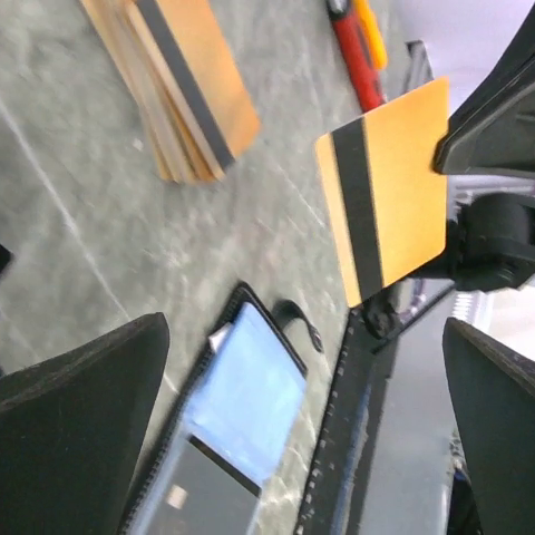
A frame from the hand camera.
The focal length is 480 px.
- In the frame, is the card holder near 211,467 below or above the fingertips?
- below
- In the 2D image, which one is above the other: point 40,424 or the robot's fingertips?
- the robot's fingertips
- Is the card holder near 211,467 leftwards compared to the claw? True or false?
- true
